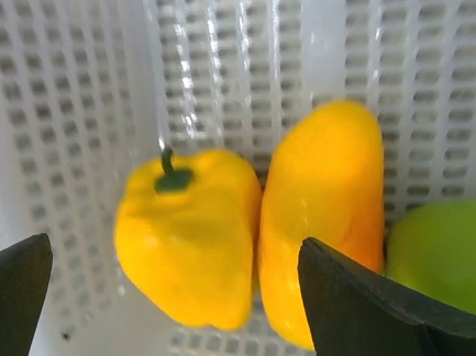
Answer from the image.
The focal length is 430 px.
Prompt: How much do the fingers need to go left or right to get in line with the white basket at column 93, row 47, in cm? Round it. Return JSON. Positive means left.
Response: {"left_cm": 4}

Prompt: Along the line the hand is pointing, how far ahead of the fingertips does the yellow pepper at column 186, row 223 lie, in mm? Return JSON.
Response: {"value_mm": 29}

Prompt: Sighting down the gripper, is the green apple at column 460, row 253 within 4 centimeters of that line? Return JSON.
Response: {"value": false}

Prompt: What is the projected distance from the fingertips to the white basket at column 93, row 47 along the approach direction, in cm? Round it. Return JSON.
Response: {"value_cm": 10}

